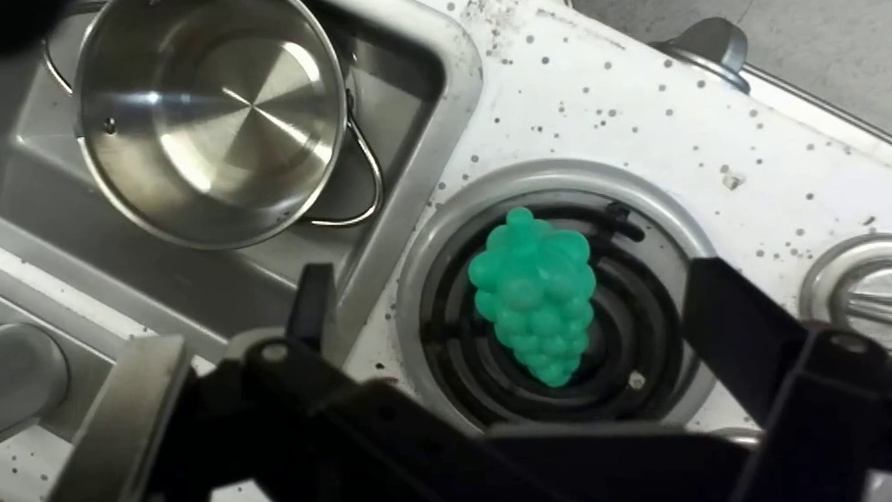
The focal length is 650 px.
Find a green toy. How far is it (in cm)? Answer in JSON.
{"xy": [531, 277], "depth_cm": 21.9}
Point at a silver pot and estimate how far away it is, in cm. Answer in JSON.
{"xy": [209, 91], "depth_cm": 35.1}
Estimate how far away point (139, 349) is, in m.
0.109
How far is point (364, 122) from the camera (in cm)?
33.6
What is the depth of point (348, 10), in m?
0.265
